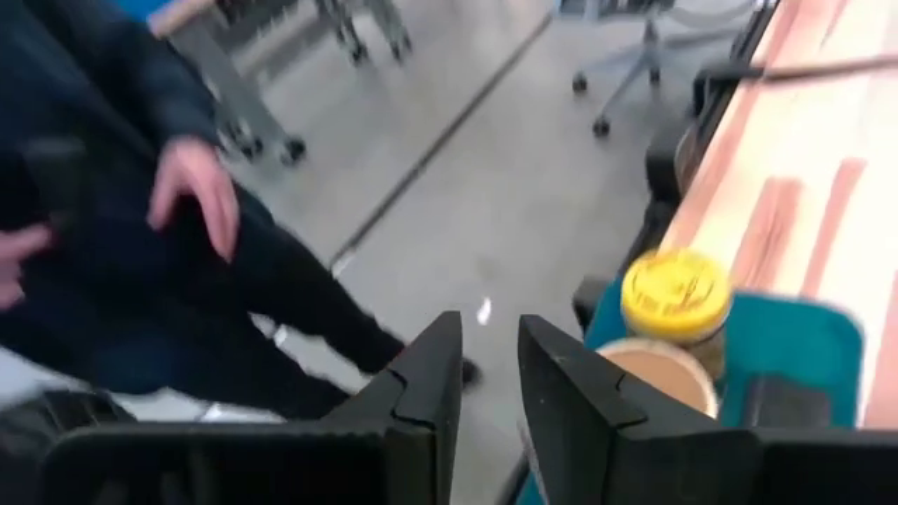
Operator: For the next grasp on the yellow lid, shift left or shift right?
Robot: right
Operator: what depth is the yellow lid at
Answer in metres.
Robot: around 0.222m
